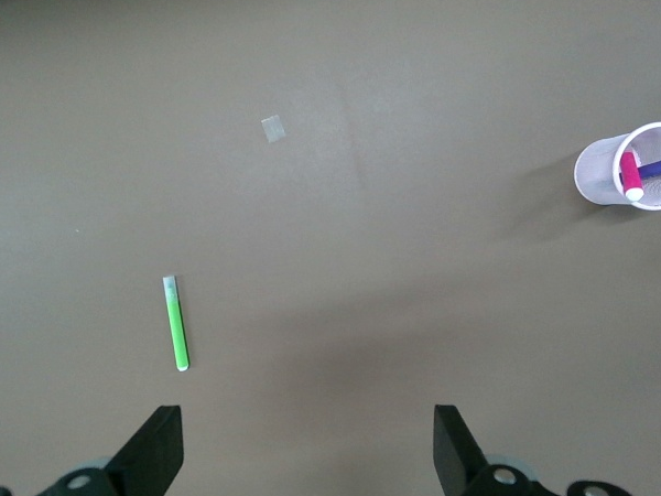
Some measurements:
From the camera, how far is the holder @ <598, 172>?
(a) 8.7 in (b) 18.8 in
(b)
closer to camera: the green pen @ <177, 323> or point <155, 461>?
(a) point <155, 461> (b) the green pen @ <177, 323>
(a)
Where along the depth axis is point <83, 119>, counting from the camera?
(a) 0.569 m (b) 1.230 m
(a)
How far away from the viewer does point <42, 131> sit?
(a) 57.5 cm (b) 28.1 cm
(a)
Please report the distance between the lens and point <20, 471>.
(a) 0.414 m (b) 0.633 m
(b)
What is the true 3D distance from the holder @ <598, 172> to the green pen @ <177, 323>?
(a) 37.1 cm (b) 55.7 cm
(b)
